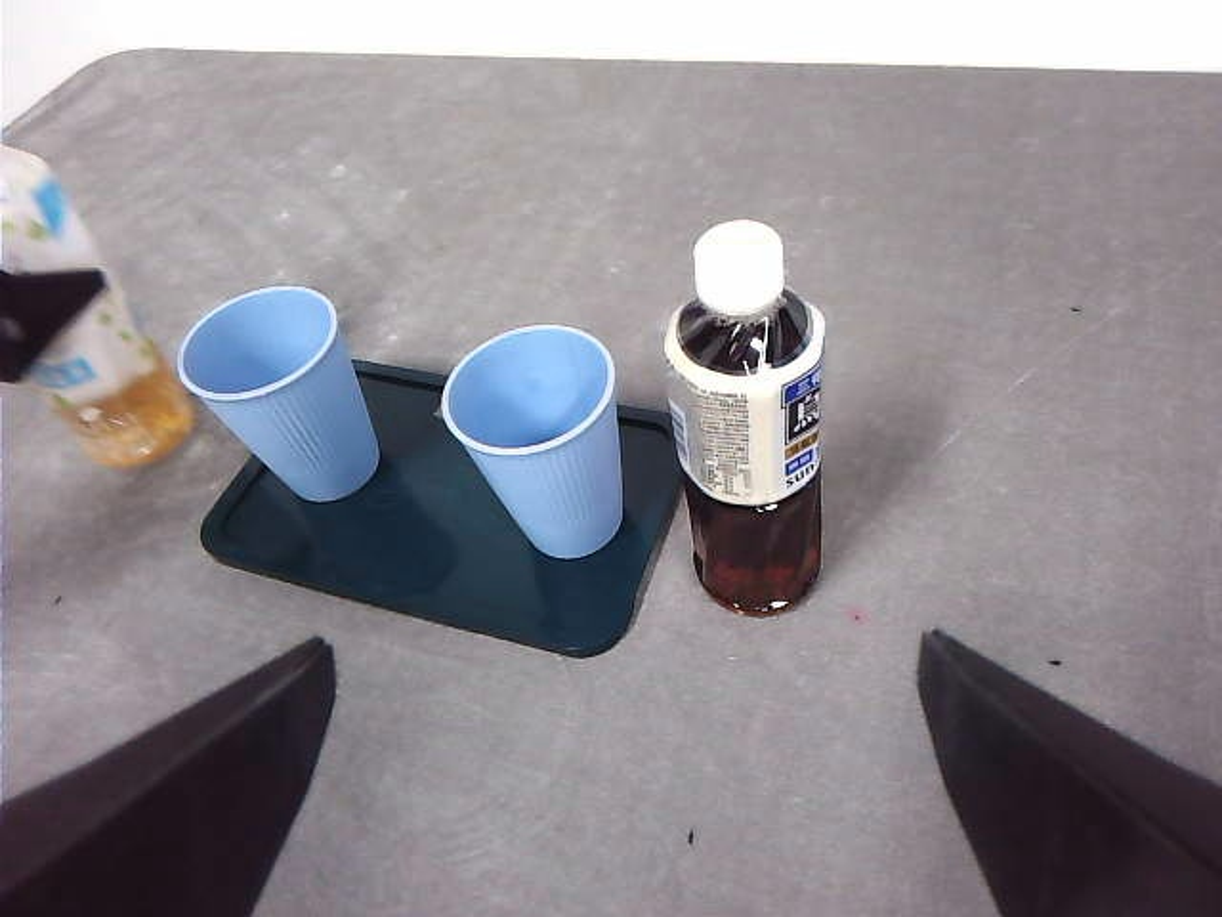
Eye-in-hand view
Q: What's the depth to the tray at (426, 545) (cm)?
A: roughly 48.1 cm
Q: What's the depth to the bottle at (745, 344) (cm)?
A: roughly 30.6 cm
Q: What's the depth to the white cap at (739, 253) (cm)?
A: roughly 29.2 cm
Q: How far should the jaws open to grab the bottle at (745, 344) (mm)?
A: roughly 56 mm
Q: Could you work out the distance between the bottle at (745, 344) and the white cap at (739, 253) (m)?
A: roughly 0.033 m
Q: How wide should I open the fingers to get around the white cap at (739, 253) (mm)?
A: roughly 29 mm
